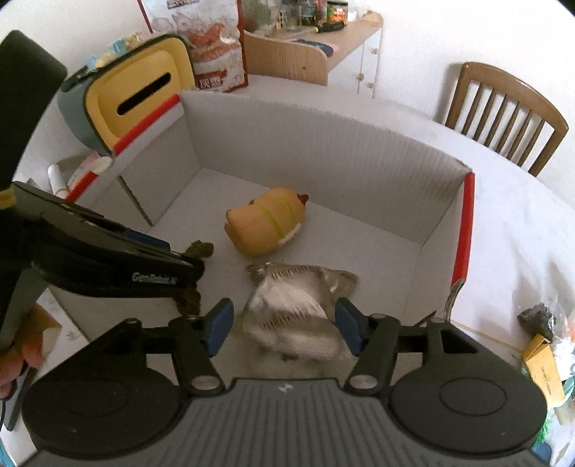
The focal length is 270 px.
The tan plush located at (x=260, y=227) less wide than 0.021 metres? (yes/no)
no
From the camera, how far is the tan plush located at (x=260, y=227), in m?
0.216
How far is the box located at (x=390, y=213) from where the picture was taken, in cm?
23.4
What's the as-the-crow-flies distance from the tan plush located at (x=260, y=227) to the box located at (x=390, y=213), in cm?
11.9
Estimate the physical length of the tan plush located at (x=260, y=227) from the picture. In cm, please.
7.5
